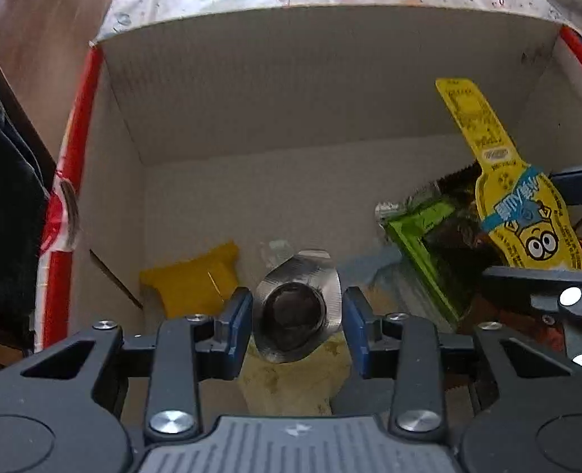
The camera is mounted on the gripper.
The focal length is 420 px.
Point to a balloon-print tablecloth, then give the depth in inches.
I'd need a view that shows the balloon-print tablecloth, and this one doesn't.
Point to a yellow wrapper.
x=194, y=284
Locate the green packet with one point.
x=418, y=236
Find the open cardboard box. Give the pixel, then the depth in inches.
x=301, y=76, 9 in
